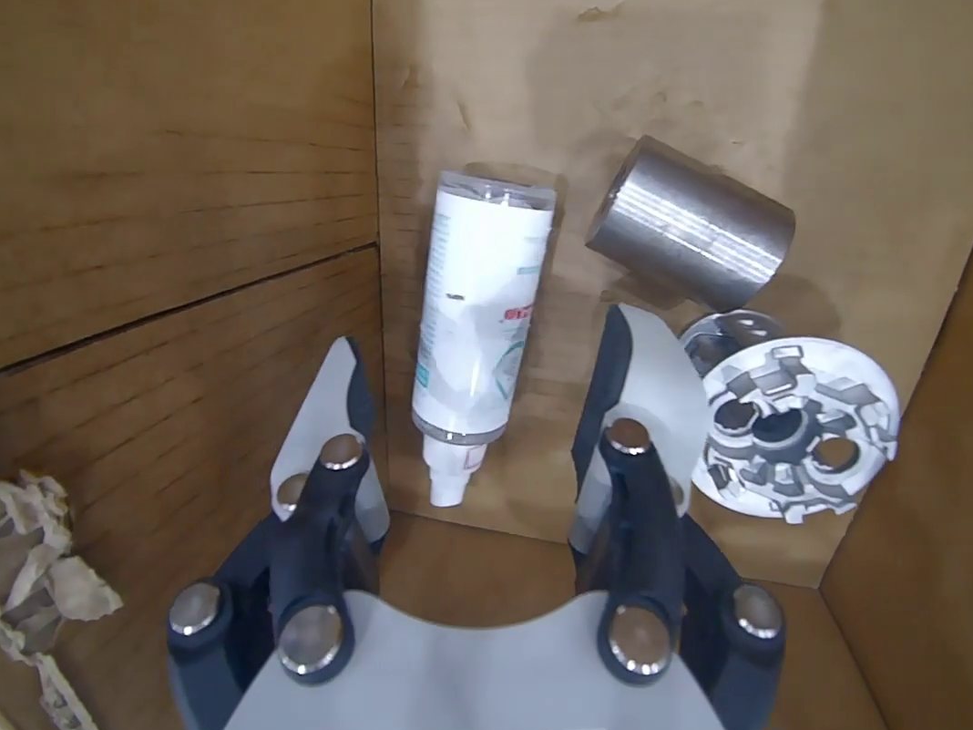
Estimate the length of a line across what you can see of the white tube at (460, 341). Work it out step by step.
Actual span ~ 3.8 cm
Edges: (420, 335), (522, 352)
Span in the image = sqrt((522 - 420)**2 + (352 - 335)**2) = 103 px
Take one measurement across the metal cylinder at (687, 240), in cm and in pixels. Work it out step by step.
Actual span ~ 3.5 cm
Edges: (666, 283), (722, 174)
Span in the image = sqrt((722 - 666)**2 + (283 - 174)**2) = 123 px
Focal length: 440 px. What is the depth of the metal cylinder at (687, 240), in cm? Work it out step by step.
Depth = focal length * actual span / span in the image = 440 * 3.5 / 123 = 12.5 cm
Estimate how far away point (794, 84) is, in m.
0.135
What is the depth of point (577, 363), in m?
0.187
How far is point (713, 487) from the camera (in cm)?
15.1
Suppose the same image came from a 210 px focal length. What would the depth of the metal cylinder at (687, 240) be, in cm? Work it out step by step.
Depth = focal length * actual span / span in the image = 210 * 3.5 / 123 = 6.0 cm
